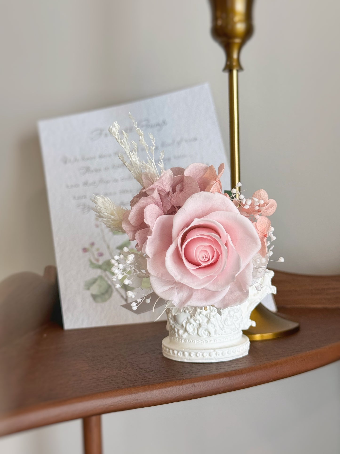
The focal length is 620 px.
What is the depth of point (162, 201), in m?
0.352
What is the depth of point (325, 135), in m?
0.489
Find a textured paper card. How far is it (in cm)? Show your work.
Location: (109, 177)
Endpoints: (64, 326), (158, 97)
Span in pixels = sqrt((158 - 64)^2 + (326 - 97)^2) = 248 px
Physical span ≈ 20.0 cm
Distance = focal length * physical span / span in pixels = 620 * 20.0 / 248 = 50.0 cm
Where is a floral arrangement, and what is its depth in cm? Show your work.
Location: (186, 233)
Endpoints: (109, 131), (260, 289)
Span in pixels = sqrt((260 - 109)^2 + (289 - 131)^2) = 219 px
Physical span ≈ 12.0 cm
Distance = focal length * physical span / span in pixels = 620 * 12.0 / 219 = 34.0 cm
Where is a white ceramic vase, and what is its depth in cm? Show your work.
Location: (213, 330)
Endpoints: (164, 355), (275, 292)
Span in pixels = sqrt((275 - 164)^2 + (355 - 292)^2) = 128 px
Physical span ≈ 7.7 cm
Distance = focal length * physical span / span in pixels = 620 * 7.7 / 128 = 37.3 cm
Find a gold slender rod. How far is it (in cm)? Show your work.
Location: (234, 126)
Endpoints: (232, 69), (236, 188)
Span in pixels = sqrt((236 - 232)^2 + (188 - 69)^2) = 119 px
Physical span ≈ 8.3 cm
Distance = focal length * physical span / span in pixels = 620 * 8.3 / 119 = 43.2 cm
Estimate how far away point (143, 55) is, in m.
0.526
